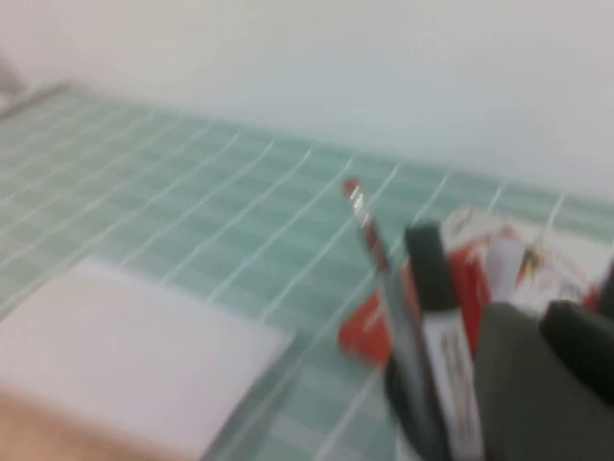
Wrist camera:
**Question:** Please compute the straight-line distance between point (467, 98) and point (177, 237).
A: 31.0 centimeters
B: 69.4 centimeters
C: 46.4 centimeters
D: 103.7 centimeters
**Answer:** A

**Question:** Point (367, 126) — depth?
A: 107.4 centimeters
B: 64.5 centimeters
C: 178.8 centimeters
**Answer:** B

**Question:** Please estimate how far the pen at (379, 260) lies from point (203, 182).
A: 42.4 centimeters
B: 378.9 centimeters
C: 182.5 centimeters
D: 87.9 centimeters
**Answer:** A

